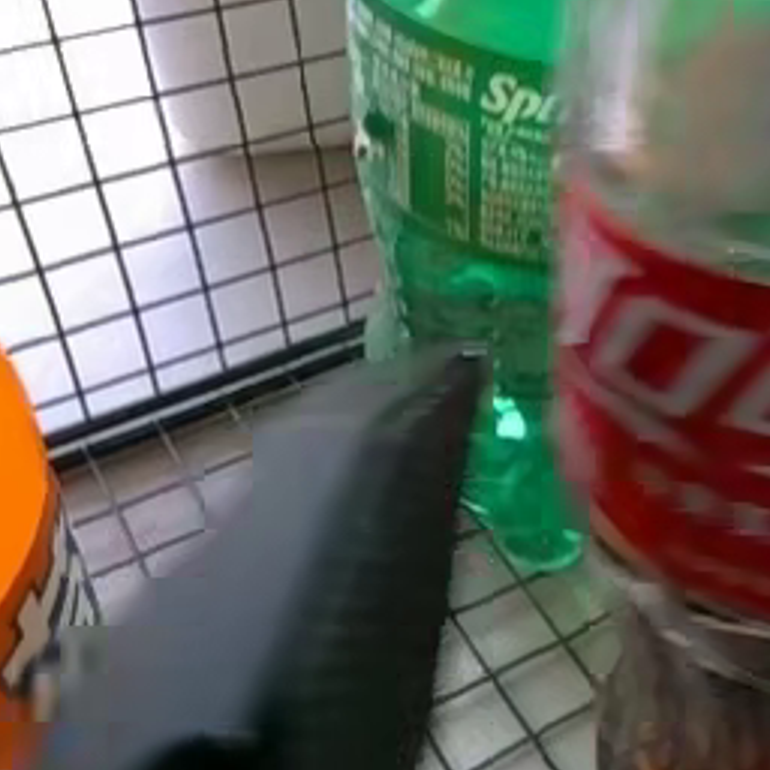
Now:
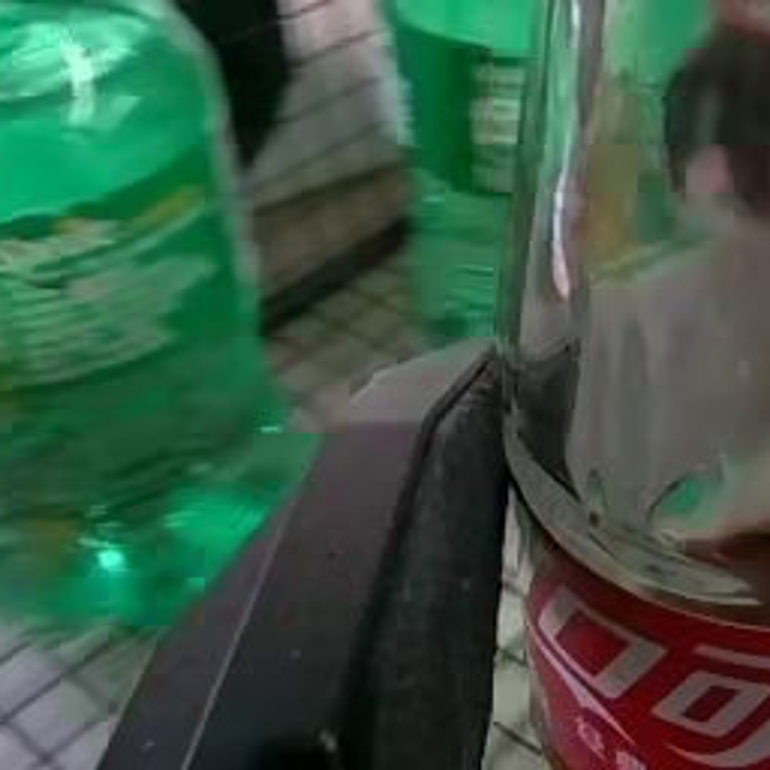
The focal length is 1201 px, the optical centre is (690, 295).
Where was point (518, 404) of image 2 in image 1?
on the gripper
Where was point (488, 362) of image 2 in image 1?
on the gripper
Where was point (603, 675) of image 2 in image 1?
on the gripper
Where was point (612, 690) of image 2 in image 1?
on the gripper
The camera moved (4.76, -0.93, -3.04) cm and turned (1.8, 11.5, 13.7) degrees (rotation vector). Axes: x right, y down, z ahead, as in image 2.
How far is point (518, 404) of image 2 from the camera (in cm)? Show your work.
In image 1: it moves with the camera, so can't triangulate
Estimated depth ≈ 8.8 cm
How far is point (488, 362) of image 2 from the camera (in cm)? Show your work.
In image 1: it moves with the camera, so can't triangulate
Estimated depth ≈ 9.2 cm
